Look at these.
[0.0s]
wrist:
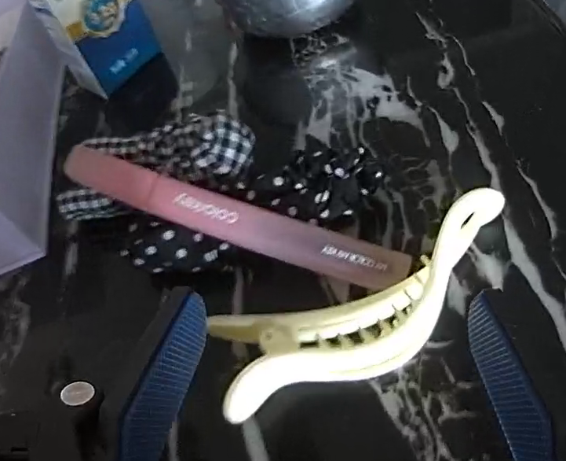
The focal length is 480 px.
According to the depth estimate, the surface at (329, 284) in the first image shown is 171 millimeters from the camera.
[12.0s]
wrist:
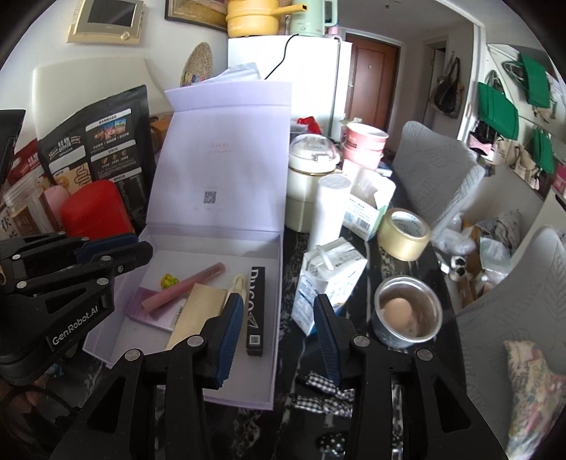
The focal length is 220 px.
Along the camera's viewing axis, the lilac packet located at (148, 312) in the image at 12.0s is 234 millimeters out.
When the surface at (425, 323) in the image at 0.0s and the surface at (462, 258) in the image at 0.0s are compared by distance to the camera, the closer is the surface at (425, 323) in the image at 0.0s.
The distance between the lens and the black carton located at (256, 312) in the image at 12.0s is 245 millimeters.
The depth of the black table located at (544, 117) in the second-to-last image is 181 millimeters.
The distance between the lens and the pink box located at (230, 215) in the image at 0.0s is 160 millimeters.
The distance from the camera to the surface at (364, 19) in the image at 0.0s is 245 millimeters.
